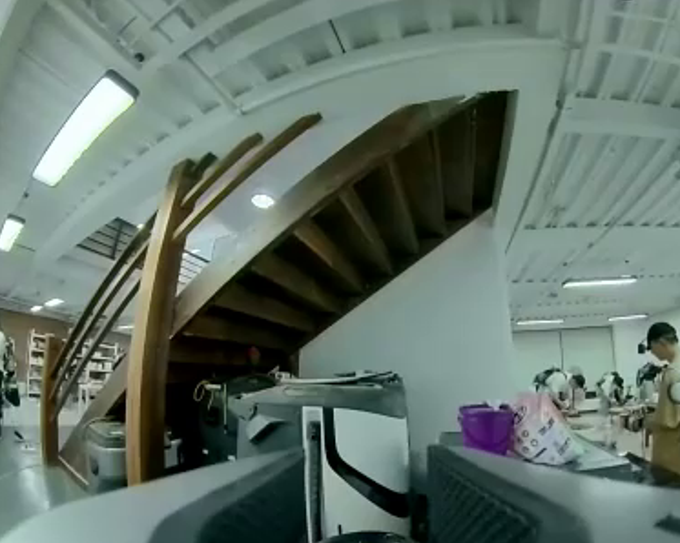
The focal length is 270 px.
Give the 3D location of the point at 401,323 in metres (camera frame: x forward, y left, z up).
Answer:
(2.126, -0.498, -0.413)

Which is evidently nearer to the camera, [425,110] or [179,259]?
[425,110]

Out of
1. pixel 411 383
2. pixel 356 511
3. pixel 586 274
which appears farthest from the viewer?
pixel 586 274

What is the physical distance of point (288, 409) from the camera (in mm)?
872

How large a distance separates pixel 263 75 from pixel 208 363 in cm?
178.1

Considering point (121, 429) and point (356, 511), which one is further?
point (121, 429)

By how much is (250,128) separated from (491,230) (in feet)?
6.422

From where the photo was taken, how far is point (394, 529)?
2.211 ft

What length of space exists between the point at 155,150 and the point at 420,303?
7.452 ft

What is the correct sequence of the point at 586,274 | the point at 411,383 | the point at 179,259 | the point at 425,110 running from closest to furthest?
1. the point at 425,110
2. the point at 179,259
3. the point at 411,383
4. the point at 586,274

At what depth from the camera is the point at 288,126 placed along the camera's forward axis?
1360mm

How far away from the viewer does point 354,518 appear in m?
0.686

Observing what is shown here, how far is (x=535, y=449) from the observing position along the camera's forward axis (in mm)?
566

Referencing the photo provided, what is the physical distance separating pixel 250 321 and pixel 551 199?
106.64 inches

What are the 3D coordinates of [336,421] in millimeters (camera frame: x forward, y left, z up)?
(833, 17, -505)

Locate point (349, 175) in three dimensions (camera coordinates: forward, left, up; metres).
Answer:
(1.197, -0.037, 0.424)

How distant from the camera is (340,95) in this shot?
1.206 metres

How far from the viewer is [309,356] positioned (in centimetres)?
228.7

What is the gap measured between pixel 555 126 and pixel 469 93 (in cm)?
52.3

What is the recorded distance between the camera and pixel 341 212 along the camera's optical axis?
1.419 metres

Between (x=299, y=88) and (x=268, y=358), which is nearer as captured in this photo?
(x=299, y=88)

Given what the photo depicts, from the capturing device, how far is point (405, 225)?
1779 millimetres

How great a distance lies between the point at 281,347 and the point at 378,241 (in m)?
1.163
